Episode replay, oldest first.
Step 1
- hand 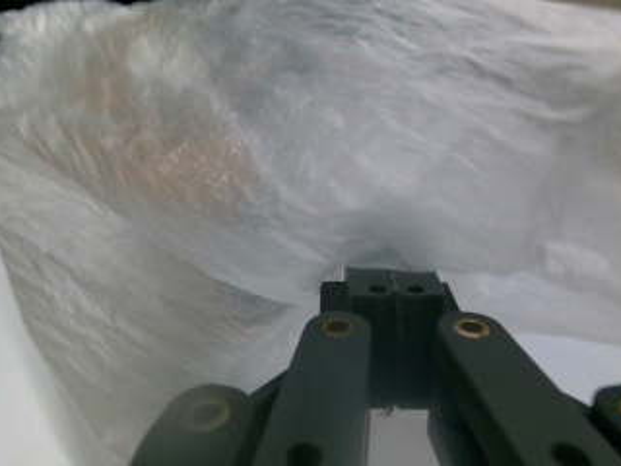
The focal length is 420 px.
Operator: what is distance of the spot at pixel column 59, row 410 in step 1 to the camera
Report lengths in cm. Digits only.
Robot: 23.7
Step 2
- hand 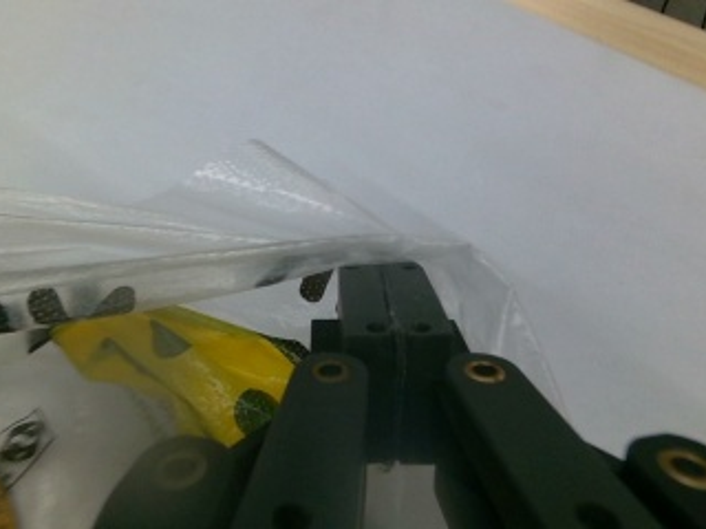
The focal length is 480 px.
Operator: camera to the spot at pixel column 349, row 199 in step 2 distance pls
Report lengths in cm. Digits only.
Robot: 17.8
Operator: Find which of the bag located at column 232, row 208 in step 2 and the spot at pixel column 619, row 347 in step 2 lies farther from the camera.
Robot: bag located at column 232, row 208 in step 2
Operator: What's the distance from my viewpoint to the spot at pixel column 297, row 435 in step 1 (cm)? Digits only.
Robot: 5.0
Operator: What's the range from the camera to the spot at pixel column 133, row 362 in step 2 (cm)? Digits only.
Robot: 12.6
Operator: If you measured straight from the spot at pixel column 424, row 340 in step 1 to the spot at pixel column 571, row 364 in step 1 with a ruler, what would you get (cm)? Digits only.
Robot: 21.1
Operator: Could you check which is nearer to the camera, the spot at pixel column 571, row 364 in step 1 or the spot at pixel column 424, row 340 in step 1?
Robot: spot at pixel column 424, row 340 in step 1
